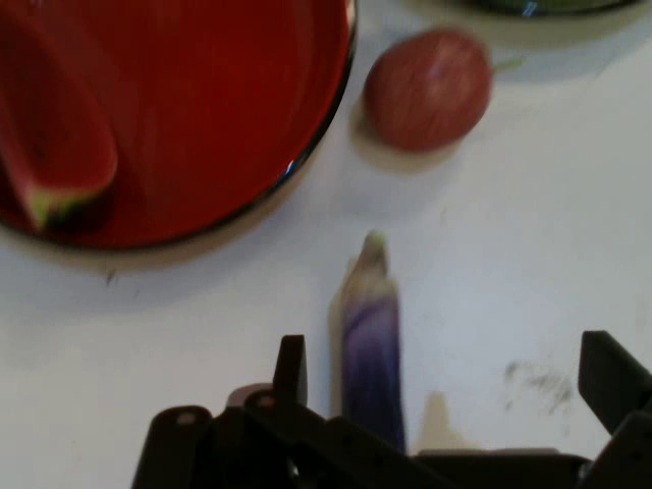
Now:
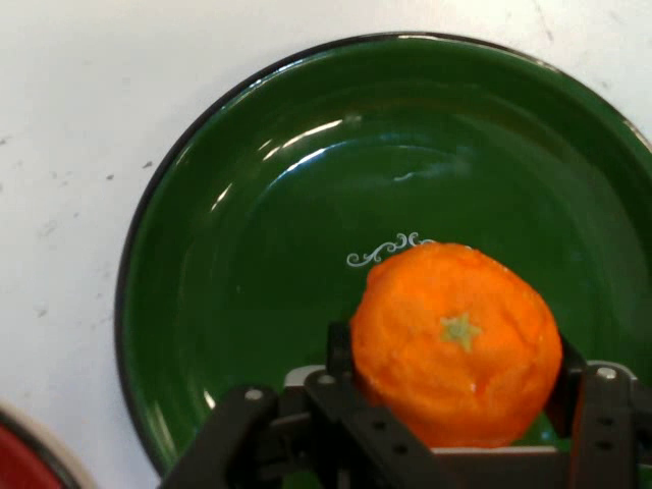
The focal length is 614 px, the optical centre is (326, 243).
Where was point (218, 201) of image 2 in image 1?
out of view
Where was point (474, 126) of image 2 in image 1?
out of view
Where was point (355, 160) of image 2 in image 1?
out of view
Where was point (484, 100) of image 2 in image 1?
out of view
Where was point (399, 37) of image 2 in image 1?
out of view
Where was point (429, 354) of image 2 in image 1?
out of view
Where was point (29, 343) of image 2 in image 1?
out of view
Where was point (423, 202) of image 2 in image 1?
out of view
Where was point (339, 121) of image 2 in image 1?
out of view
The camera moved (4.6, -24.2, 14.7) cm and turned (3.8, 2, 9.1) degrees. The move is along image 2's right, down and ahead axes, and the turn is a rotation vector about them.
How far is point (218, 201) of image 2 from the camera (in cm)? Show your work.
In image 1: out of view, so can't triangulate
Estimated depth ≈ 27.1 cm
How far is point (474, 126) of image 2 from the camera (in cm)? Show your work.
In image 1: out of view, so can't triangulate
Estimated depth ≈ 27.6 cm
